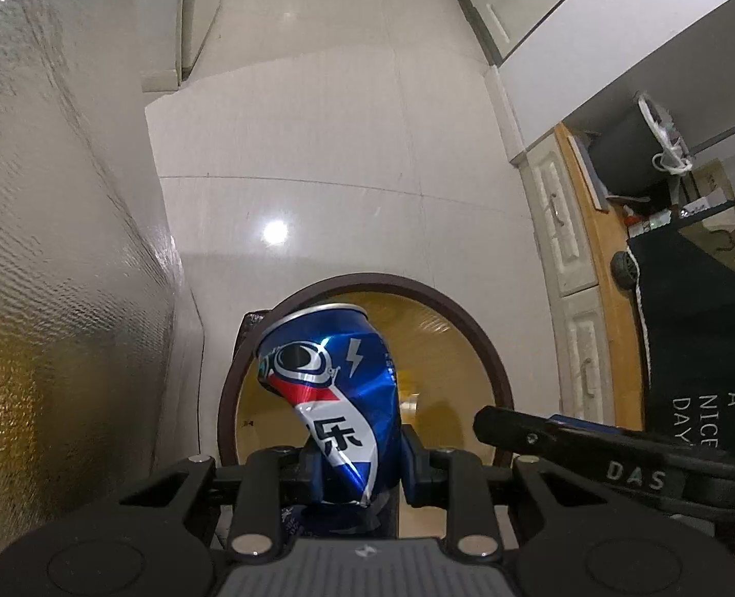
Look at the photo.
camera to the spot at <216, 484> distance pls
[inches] 3.4 inches from the camera.
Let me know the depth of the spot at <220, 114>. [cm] It's roughly 86.4 centimetres from the lens.
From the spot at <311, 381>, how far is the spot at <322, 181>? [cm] Roughly 85.3 centimetres in a straight line.
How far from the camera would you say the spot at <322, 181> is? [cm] Depth: 91.0 centimetres.
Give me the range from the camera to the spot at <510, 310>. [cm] I'd estimate 100.7 centimetres.
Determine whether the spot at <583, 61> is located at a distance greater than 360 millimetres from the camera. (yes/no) Yes.
